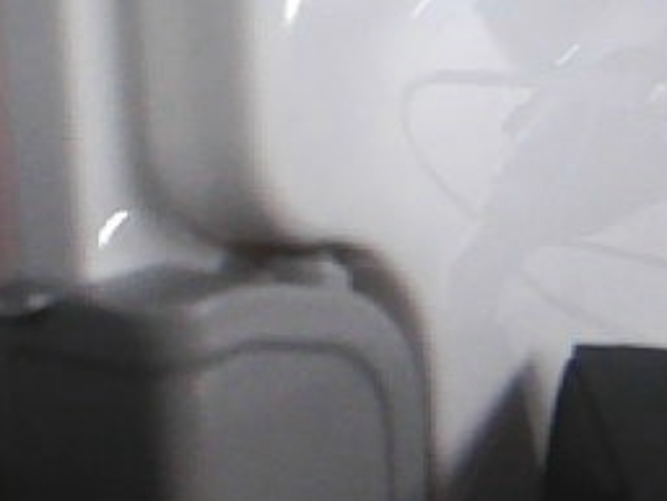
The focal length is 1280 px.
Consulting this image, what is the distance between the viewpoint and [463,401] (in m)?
0.118

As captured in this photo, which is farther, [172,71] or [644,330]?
[644,330]

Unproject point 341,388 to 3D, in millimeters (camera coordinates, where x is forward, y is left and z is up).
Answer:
(98, -1, -10)

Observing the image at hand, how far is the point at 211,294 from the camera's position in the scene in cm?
8.9

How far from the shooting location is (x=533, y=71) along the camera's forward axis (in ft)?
0.402

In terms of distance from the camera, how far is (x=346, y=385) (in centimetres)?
9.9

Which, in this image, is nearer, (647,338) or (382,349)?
(382,349)

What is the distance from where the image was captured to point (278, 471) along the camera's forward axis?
0.093 m

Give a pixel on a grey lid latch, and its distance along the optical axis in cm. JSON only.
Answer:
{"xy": [195, 489], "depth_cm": 8.6}

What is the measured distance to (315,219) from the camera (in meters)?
0.101

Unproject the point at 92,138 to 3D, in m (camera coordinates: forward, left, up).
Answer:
(0.094, 0.018, 0.008)

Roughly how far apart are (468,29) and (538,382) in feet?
0.125

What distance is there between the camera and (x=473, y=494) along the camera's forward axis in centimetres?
12.1

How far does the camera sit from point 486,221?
4.71 inches

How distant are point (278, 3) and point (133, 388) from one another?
1.18 inches

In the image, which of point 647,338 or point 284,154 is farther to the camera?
point 647,338

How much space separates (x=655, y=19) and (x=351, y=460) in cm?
6.9
